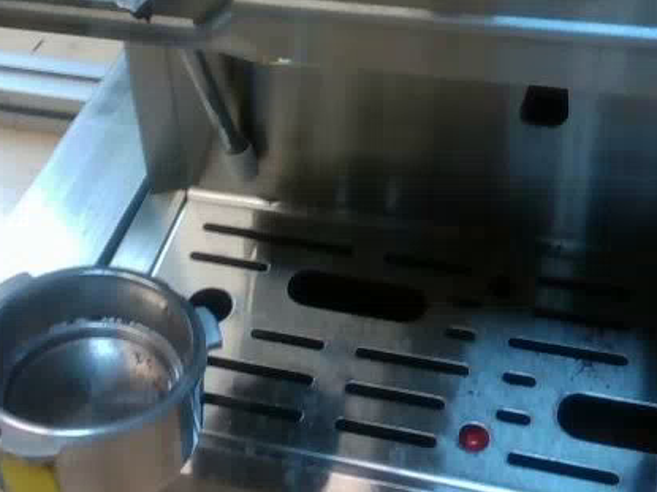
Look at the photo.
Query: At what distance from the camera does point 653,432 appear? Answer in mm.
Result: 340 millimeters
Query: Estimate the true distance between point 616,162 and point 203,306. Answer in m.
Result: 0.169 meters
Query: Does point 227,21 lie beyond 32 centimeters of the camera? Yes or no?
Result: no
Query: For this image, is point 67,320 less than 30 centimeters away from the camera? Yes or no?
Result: no
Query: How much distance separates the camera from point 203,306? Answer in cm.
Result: 39.1 centimeters
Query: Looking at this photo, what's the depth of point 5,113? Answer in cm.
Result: 54.4 centimeters
